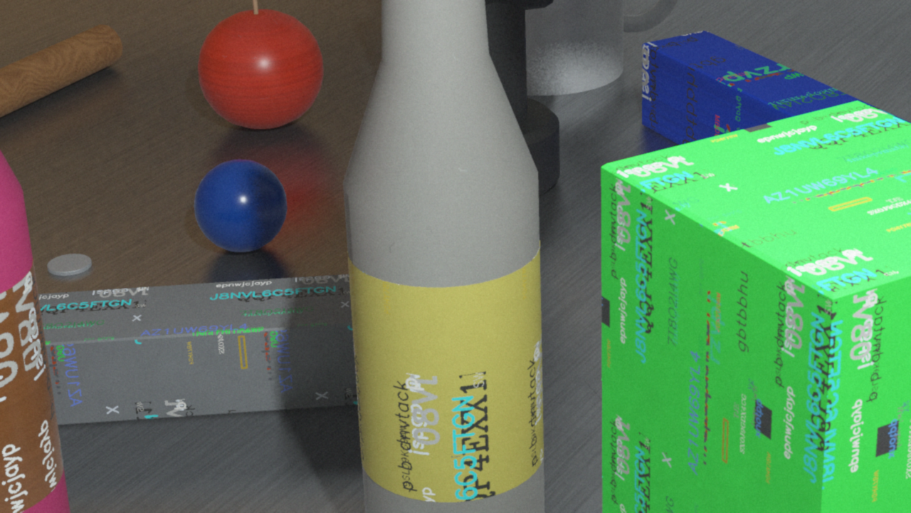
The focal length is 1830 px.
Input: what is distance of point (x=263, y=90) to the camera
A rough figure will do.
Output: Approximately 38 inches.
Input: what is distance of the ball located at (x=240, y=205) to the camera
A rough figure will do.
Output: Approximately 32 inches.
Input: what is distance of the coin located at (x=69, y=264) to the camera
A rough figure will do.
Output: Approximately 33 inches.
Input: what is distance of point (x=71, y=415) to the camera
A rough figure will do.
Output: Approximately 28 inches.
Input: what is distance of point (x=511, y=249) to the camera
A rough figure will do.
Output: Approximately 22 inches.
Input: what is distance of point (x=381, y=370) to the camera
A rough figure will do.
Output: Approximately 22 inches.
